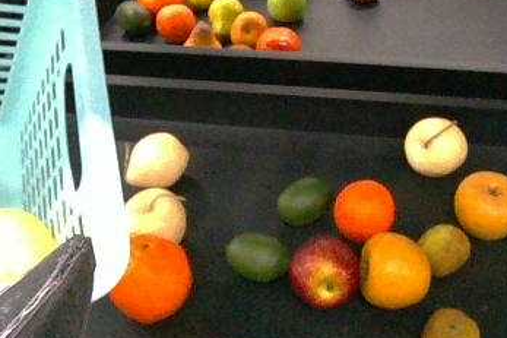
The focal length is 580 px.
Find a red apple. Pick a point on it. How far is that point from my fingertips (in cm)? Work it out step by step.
Where the fingertips would meet: at (324, 259), depth ≈ 10.0 cm
Red apple: at (326, 264), depth ≈ 67.3 cm
Ahead = object depth - fingertip depth = 67.3 - 10.0 = 57.3 cm
Right of the fingertips ≈ 4.7 cm
Down from the fingertips ≈ 13.4 cm
Total distance = √(ahead² + right² + down²) = √(57.3² + 4.7² + 13.4²) = 59.0 cm
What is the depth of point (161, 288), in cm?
64.7
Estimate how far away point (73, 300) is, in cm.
9.1
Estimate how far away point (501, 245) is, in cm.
78.5
